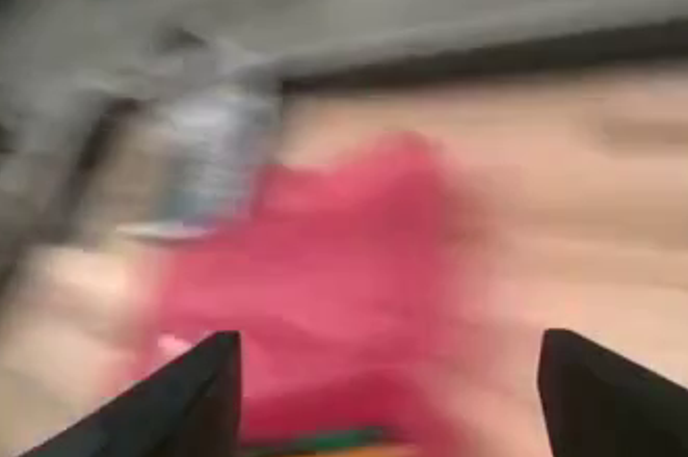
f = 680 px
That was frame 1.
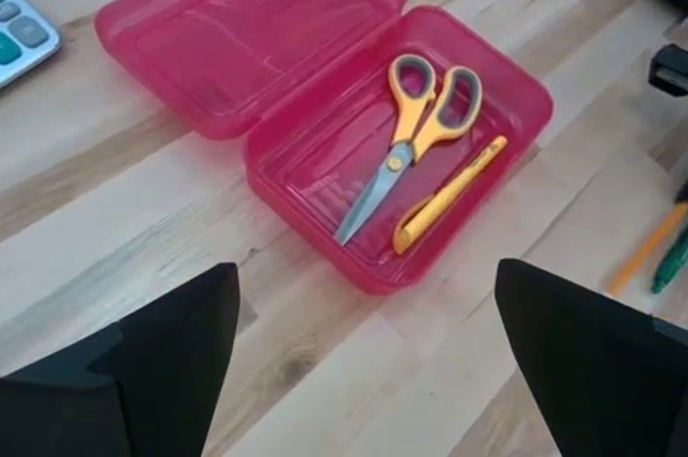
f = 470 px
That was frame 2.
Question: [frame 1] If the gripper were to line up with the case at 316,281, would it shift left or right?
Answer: Left.

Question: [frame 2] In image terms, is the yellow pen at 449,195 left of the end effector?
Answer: No.

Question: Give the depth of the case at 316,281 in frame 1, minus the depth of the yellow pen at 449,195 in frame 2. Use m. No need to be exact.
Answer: 0.05 metres.

